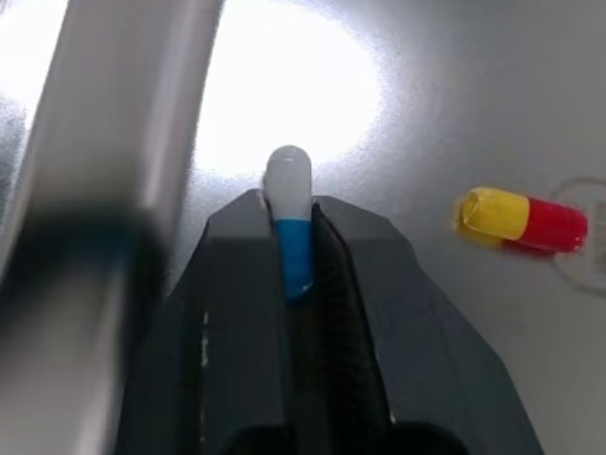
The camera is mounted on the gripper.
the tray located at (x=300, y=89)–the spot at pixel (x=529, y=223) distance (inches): 1.8
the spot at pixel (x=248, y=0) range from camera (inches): 4.6
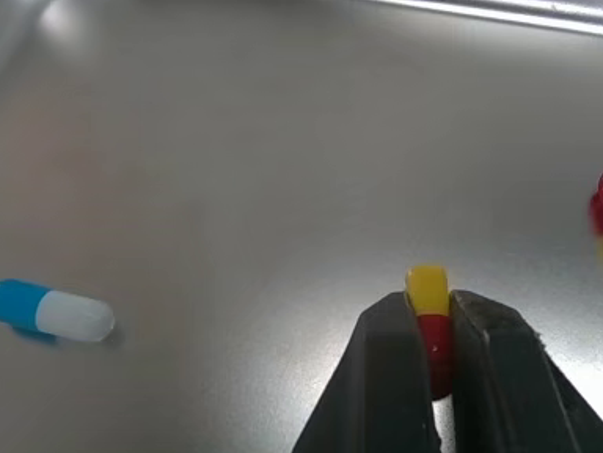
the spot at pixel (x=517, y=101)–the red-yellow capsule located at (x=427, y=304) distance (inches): 2.1
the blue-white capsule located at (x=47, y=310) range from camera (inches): 4.2
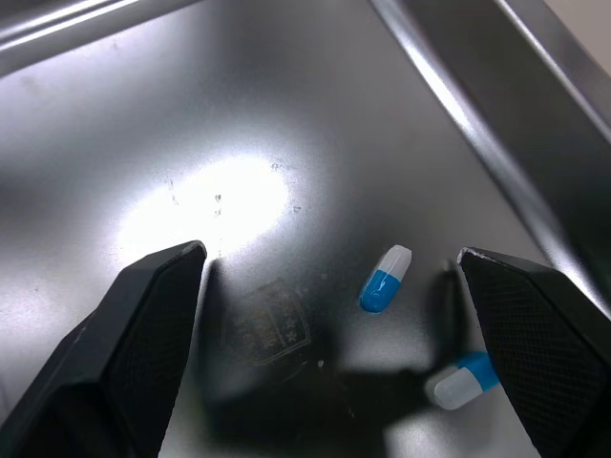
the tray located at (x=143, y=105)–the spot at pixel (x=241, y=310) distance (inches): 3.0
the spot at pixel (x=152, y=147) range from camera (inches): 4.8
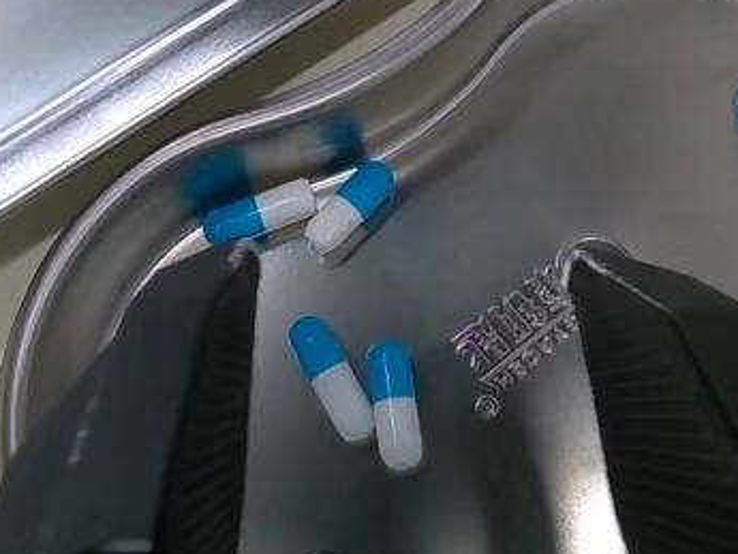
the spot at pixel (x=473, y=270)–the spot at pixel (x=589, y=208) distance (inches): 1.0
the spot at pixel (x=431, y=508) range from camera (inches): 5.6
